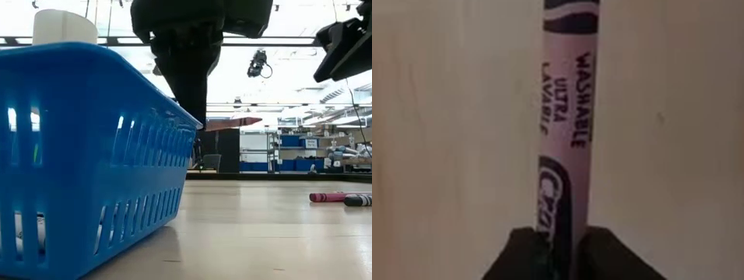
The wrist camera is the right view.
quick check: the spot at pixel [496, 213] or the spot at pixel [581, 142] closer to cam?
The spot at pixel [581, 142].
Check which of the pink crayon seen at [561, 74] and the spot at pixel [513, 140] is farther from the camera.
The spot at pixel [513, 140].
Taking depth into account, what's the distance between the spot at pixel [513, 140] and the pink crayon seen at [561, 74]? (in inches)
Approx. 3.4 in.
